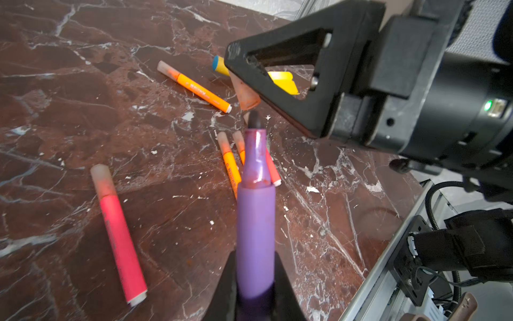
If the pen cap at column 100, row 173 is going to bump into the purple pen at column 255, row 191 by moving sideways, it has to move which way in the picture, left or right?
right

If the purple pen at column 255, row 191 and the red pen at column 125, row 256 swapped places, would the purple pen at column 255, row 191 look bigger to the camera afterward?
no

A caption banner slides in from one edge of the photo. From which edge, bottom or top, must it come to cover the red pen at column 125, row 256 before the pen cap at column 100, row 173?
bottom

Suppose a laser rangefinder on the camera measures both. Which reflection returns sooner, the purple pen at column 255, row 191 or the pen cap at column 100, row 173?
the purple pen

Scanning upward from the bottom edge of the image, which of the red pen at column 125, row 256 or the purple pen at column 255, row 191 do you hit first?
the red pen

After a horizontal flip of the image, would the red pen at column 125, row 256 sit on the right side of the purple pen at column 255, row 191?
yes

